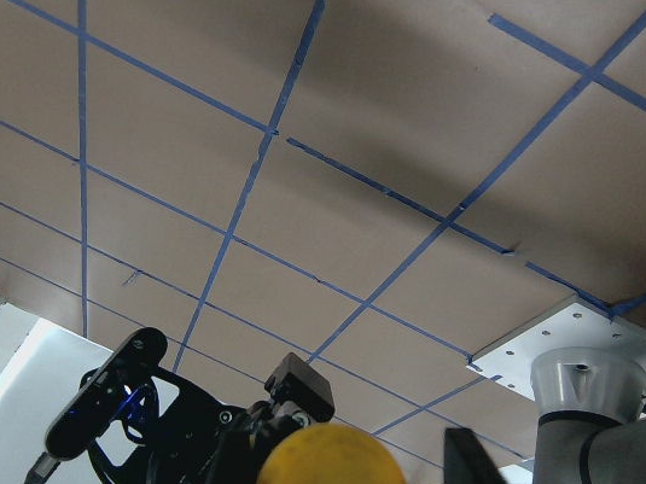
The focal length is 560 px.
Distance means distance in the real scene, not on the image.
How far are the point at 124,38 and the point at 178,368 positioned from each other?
92.1 centimetres

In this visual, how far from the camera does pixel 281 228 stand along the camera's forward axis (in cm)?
80.0

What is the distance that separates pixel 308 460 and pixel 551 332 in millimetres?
709

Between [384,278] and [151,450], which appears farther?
[384,278]

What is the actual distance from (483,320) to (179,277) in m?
0.526

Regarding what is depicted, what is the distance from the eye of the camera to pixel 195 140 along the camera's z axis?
2.344 feet

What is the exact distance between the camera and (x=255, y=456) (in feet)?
0.657

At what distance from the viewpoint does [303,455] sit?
14.4cm

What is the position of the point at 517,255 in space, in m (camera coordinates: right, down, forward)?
(0.238, 0.016, 0.696)

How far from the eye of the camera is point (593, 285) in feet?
2.284

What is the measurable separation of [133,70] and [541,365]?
672 millimetres

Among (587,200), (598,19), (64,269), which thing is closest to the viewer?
(598,19)

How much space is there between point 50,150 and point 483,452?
0.841 metres

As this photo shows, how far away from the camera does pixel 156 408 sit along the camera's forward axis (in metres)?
0.322

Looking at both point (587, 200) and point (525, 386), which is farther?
point (525, 386)

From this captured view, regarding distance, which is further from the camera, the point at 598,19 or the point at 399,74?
the point at 399,74

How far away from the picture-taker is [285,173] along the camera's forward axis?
709 millimetres

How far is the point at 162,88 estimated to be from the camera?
66.3 cm

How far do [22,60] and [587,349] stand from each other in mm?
830

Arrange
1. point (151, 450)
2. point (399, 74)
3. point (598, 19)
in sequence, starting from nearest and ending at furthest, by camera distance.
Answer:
1. point (151, 450)
2. point (598, 19)
3. point (399, 74)

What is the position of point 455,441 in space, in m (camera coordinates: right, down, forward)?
(0.035, 0.052, 0.146)

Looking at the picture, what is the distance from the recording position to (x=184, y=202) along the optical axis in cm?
82.3

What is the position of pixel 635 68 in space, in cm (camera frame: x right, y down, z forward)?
(26.2, -14.6, 48.2)
